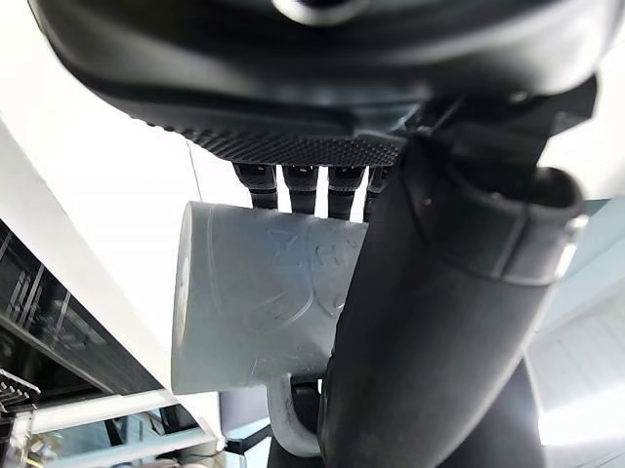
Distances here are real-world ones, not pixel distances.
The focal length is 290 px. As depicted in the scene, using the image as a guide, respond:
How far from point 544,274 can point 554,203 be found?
11mm

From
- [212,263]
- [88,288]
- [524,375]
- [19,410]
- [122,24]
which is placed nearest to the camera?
[122,24]

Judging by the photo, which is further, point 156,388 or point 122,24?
point 156,388

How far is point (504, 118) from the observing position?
4.6 centimetres

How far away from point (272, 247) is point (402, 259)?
0.186 ft

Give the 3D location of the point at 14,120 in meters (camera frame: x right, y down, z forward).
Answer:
(-0.169, -0.069, 0.152)

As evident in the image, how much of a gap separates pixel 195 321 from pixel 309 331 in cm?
3.6

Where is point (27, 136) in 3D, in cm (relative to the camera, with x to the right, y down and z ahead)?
(-17.1, -6.4, 16.3)

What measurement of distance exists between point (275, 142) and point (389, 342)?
0.054m

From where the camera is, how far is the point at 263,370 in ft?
0.307

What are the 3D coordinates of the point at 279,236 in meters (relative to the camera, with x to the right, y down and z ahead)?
(-0.016, -0.004, 0.100)

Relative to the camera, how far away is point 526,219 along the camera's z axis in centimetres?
4.2

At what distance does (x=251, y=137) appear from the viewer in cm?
7.1

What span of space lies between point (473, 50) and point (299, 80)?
0.082ft

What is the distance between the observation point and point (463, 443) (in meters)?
0.062

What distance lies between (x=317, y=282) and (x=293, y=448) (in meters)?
0.051

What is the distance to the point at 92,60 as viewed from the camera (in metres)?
0.046

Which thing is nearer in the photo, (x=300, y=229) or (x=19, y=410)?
(x=300, y=229)

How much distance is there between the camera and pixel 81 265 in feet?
0.773

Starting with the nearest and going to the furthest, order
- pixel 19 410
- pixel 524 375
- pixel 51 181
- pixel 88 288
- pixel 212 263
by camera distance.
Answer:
1. pixel 524 375
2. pixel 212 263
3. pixel 51 181
4. pixel 88 288
5. pixel 19 410

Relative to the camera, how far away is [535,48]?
4.0cm

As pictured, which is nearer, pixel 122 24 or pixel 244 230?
pixel 122 24

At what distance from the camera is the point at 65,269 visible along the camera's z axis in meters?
0.236
